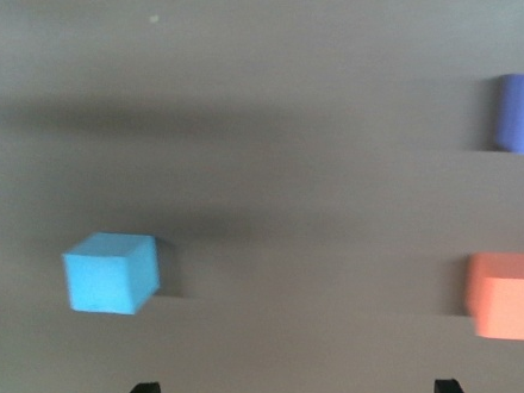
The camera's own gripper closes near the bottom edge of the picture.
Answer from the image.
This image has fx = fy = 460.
Input: Camera distance of the blue block near 113,272? Reply in plain English.
Output: The distance between the lens and the blue block near 113,272 is 0.427 meters.
Input: Camera distance of the orange block near 515,289? Reply in plain English.
Output: The distance between the lens and the orange block near 515,289 is 0.396 meters.
Input: Am I to the right of the orange block near 515,289, meaning I should slide left? True or false?
Output: False.
